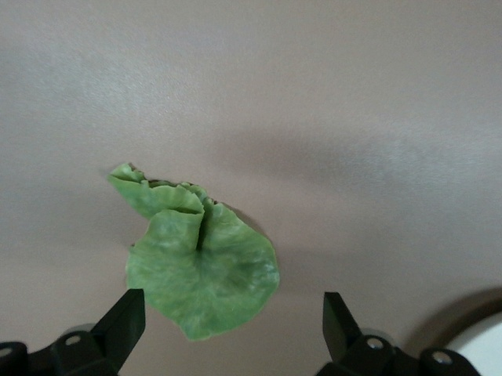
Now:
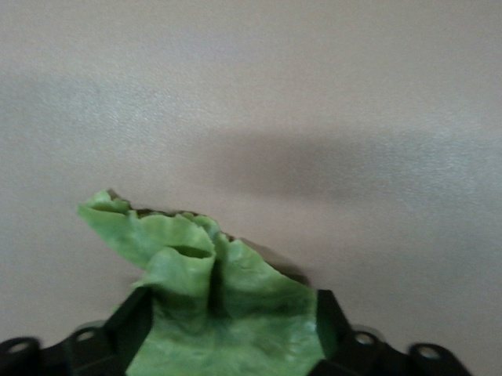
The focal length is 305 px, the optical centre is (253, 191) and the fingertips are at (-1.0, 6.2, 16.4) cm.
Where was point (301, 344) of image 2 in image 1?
[260, 278]
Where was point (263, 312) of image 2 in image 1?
[235, 254]
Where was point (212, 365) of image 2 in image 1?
[196, 290]
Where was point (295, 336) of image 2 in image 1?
[256, 273]
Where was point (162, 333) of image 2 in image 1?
[162, 266]
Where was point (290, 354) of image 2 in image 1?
[252, 284]
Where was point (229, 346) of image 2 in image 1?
[209, 278]
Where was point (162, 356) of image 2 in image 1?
[162, 282]
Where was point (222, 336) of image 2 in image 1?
[205, 270]
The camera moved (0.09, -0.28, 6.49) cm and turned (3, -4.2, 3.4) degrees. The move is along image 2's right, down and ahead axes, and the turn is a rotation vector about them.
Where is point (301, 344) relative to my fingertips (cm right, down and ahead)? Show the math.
In image 1: (260, 278)
Lens distortion: small
Corrected for the turn = (260, 278) rotated by (-3, 4.2, -3.4) degrees = (288, 295)
Shift in y = 295 - 344 = -49 px
Pixels from centre = 295 - 191 = 104 px
Depth = (focal length * move down - pixels from centre * move ahead) / shift = (305 * (-0.28) - 104 * 6.49) / (-49) = (-85.4 - 674.96) / (-49) = -760.36 / (-49) = 15.5 cm
Right of the camera = (x - centre x) * depth / focal length = (301 - 253) * 15.5 / 305 = 2.4 cm
Down from the camera = (y - centre y) * depth / focal length = (344 - 191) * 15.5 / 305 = 7.8 cm
Offset = (right, down, depth) - fingertips = (2.4, 7.8, 15.5) - (-1.0, 6.2, 16.4) = (3.4, 1.6, -0.9) cm
Between the fingers? maybe
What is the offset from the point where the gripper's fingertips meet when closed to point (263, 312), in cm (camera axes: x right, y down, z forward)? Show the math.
In image 1: (235, 254)
Lens distortion: small
Corrected for the turn = (235, 254) rotated by (-3, 4.2, -3.4) degrees = (262, 271)
Shift in y = 271 - 312 = -41 px
Pixels from centre = 271 - 191 = 80 px
Depth = (focal length * move down - pixels from centre * move ahead) / shift = (305 * (-0.28) - 80 * 6.49) / (-41) = (-85.4 - 519.2) / (-41) = -604.6 / (-41) = 14.7 cm
Right of the camera = (x - centre x) * depth / focal length = (263 - 253) * 14.7 / 305 = 0.5 cm
Down from the camera = (y - centre y) * depth / focal length = (312 - 191) * 14.7 / 305 = 5.8 cm
Offset = (right, down, depth) - fingertips = (0.5, 5.8, 14.7) - (-1.0, 6.2, 16.4) = (1.5, -0.4, -1.7) cm
Between the fingers? yes
